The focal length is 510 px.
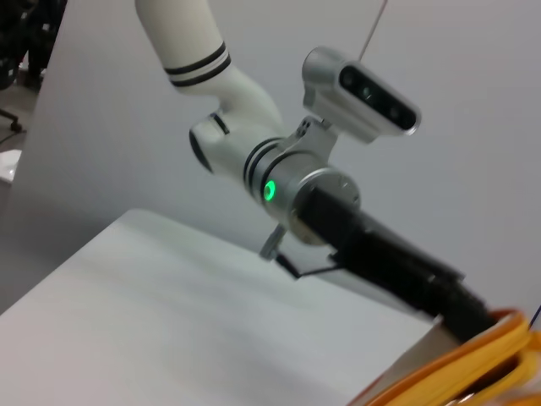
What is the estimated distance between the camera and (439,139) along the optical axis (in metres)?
0.706

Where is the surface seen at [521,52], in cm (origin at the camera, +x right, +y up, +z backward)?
(32.1, 19.8, -67.4)

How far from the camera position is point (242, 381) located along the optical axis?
0.449m

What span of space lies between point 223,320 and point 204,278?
0.263 ft

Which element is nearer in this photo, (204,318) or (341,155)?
(204,318)

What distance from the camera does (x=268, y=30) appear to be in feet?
2.197

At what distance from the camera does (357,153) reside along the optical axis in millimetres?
712

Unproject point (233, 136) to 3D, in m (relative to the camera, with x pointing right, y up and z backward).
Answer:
(-0.029, 0.047, -0.356)

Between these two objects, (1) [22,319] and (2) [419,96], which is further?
(2) [419,96]

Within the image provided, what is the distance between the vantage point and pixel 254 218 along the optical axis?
2.425 feet

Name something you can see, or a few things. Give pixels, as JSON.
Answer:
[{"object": "green light", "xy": [270, 190]}]

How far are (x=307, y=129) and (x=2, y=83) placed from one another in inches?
143.83

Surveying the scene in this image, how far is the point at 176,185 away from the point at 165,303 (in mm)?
248

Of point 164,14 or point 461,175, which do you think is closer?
point 164,14

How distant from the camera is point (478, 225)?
739 millimetres

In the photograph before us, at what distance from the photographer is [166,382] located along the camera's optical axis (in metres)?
0.419

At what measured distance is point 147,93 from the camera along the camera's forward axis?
699 mm

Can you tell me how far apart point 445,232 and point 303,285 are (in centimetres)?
22.4
